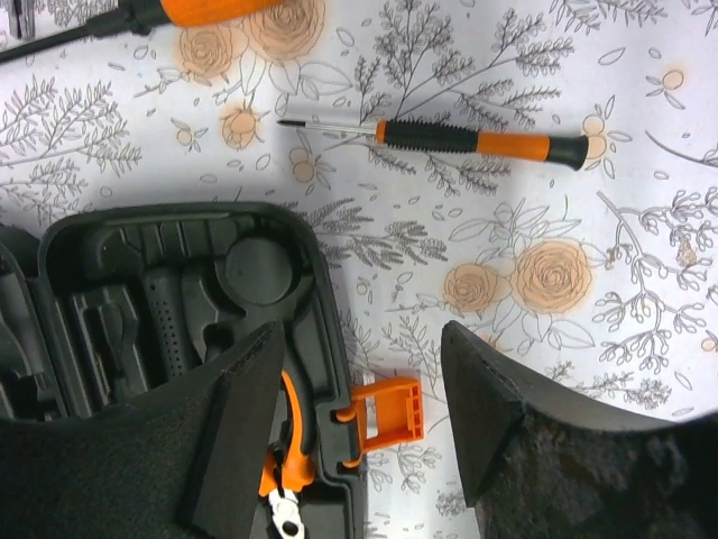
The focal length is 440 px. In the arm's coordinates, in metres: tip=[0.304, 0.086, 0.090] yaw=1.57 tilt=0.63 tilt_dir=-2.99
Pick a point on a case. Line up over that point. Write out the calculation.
Case: pixel (130, 297)
Going straight down, the gripper lands at: (380, 269)
Error right in the image ≈ -0.129 m
Error up in the image ≈ -0.013 m
Image right, in the arm's axes = (cos(yaw), sin(yaw)) = (cos(1.57), sin(1.57)) = (0.001, 1.000)
Image up, in the arm's axes = (-sin(yaw), cos(yaw)) = (-1.000, 0.001)
Move = error right · image right + error up · image up = -0.129 · (0.001, 1.000) + (-0.013) · (-1.000, 0.001) = (0.013, -0.129) m
New position = tip + move = (0.304, 0.086) + (0.013, -0.129) = (0.317, -0.043) m
Distance to move = √(0.013² + (-0.129)²) = 0.130 m
Lined up before moving (within 0.02 m)? 0.130 ≥ 0.02, so no
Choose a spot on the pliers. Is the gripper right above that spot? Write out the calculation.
Pliers: pixel (297, 472)
Going straight down, the gripper lands at: (380, 269)
Error right in the image ≈ -0.042 m
Error up in the image ≈ -0.108 m
Image right, in the arm's axes = (cos(yaw), sin(yaw)) = (cos(1.57), sin(1.57)) = (0.001, 1.000)
Image up, in the arm's axes = (-sin(yaw), cos(yaw)) = (-1.000, 0.001)
Move = error right · image right + error up · image up = -0.042 · (0.001, 1.000) + (-0.108) · (-1.000, 0.001) = (0.108, -0.042) m
New position = tip + move = (0.304, 0.086) + (0.108, -0.042) = (0.412, 0.044) m
Distance to move = √(0.108² + (-0.042)²) = 0.116 m
Lined up (within 0.02 m)? 0.116 ≥ 0.02, so no
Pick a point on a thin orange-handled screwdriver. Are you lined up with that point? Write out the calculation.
Thin orange-handled screwdriver: pixel (397, 134)
Going straight down, the gripper lands at: (380, 269)
Error right in the image ≈ 0.009 m
Error up in the image ≈ 0.068 m
Image right, in the arm's axes = (cos(yaw), sin(yaw)) = (cos(1.57), sin(1.57)) = (0.001, 1.000)
Image up, in the arm's axes = (-sin(yaw), cos(yaw)) = (-1.000, 0.001)
Move = error right · image right + error up · image up = 0.009 · (0.001, 1.000) + 0.068 · (-1.000, 0.001) = (-0.068, 0.009) m
New position = tip + move = (0.304, 0.086) + (-0.068, 0.009) = (0.236, 0.095) m
Distance to move = √((-0.068)² + 0.009²) = 0.069 m
Lined up (within 0.02 m)? 0.069 ≥ 0.02, so no
